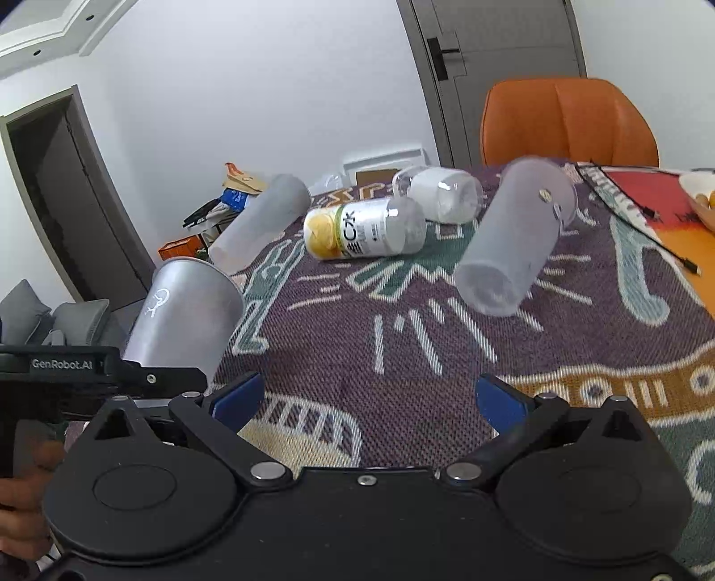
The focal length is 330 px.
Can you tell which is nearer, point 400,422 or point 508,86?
point 400,422

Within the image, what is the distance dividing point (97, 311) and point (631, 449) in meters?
1.754

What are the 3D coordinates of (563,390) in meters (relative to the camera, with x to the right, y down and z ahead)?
(0.118, 0.057, 0.169)

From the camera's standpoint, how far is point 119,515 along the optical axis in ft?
0.112

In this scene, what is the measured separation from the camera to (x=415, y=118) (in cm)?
154.1

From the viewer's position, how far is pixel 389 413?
0.661 feet

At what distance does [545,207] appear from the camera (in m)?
0.241

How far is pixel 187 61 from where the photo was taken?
147.5 cm

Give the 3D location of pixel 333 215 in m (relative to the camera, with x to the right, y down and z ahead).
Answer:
(-0.036, -0.087, 0.352)

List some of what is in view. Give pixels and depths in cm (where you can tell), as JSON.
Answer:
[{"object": "orange chair", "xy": [568, 121], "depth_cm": 62.7}, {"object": "lemon label", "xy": [362, 228], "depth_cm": 33.3}, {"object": "patterned cloth", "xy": [402, 380], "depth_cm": 22.0}, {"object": "cable", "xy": [647, 212]}, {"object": "frosted cup", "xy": [514, 242], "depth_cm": 22.7}]

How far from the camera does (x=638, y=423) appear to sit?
61 millimetres

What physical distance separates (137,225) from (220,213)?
3.417ft

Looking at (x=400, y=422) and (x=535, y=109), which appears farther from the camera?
(x=535, y=109)

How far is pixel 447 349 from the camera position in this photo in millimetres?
231

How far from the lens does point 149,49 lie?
1.407m

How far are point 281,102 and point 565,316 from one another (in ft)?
6.177

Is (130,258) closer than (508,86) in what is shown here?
No

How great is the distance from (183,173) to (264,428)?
7.697 ft
